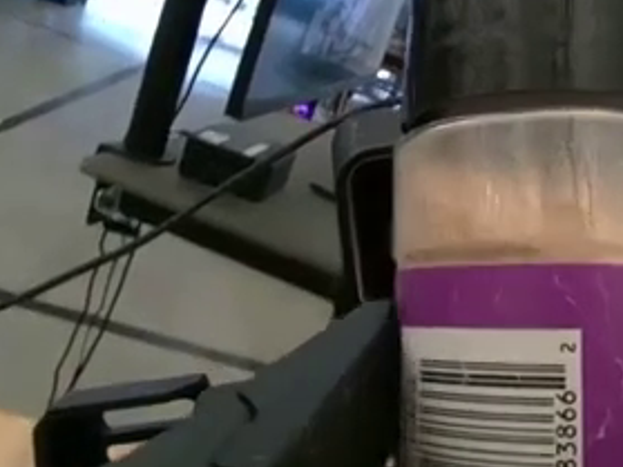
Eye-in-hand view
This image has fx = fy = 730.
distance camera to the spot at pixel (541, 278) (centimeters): 8
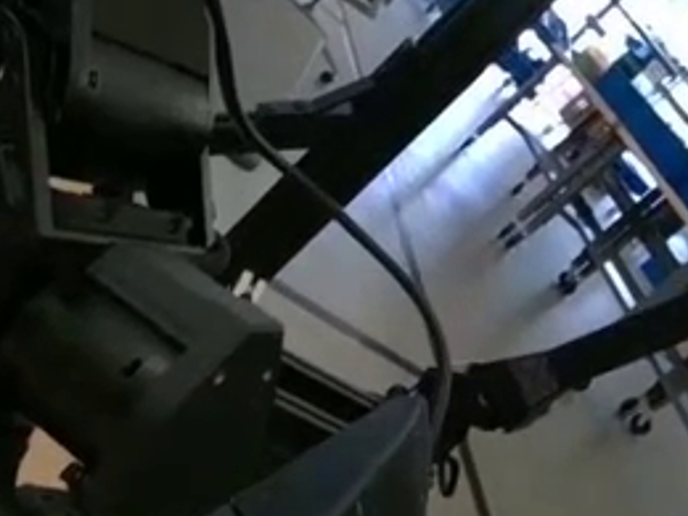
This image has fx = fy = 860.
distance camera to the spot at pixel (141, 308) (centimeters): 27
